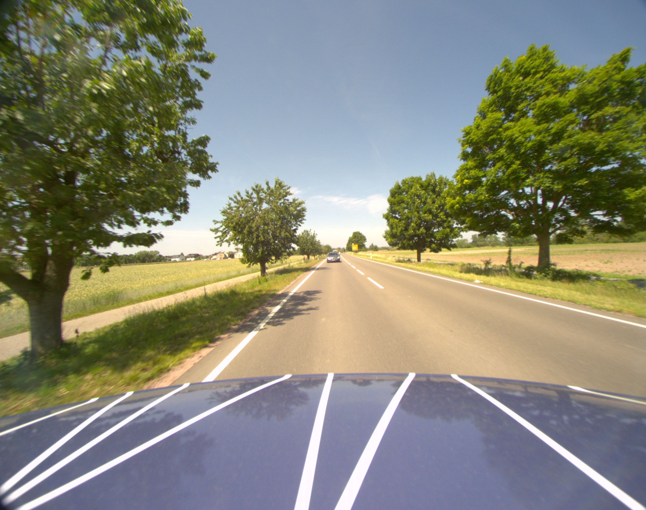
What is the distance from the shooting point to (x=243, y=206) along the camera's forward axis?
20.6 meters

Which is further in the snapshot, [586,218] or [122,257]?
[586,218]

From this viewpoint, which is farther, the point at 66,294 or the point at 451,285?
the point at 451,285

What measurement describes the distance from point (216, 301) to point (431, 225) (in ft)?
71.2

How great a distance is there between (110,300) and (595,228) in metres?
24.5

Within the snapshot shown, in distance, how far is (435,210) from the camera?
22.9 m

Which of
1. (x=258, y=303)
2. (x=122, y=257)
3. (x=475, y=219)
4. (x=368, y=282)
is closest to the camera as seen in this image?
(x=122, y=257)

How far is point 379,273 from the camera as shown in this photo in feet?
53.2

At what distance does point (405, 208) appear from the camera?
81.0 feet

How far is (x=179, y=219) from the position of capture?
6.12 metres

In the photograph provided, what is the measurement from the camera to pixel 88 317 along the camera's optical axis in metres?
11.5

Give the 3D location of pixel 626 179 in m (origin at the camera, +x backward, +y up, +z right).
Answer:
(-8.76, 2.87, 11.61)

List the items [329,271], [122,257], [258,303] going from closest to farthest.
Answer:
1. [122,257]
2. [258,303]
3. [329,271]

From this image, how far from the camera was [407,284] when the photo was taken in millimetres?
10954

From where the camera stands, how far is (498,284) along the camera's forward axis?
32.6 ft

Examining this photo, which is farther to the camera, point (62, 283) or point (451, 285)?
point (451, 285)

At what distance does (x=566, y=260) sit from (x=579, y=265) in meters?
7.62

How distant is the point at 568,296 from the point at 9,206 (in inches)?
527

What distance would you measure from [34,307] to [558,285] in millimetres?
15107

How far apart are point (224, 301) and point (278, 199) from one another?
11447 mm

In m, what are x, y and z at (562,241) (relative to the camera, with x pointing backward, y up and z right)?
(-10.88, 0.64, 11.28)

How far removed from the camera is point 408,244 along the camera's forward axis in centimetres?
2563

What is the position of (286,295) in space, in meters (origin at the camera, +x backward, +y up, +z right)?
(-9.39, -1.58, -1.38)
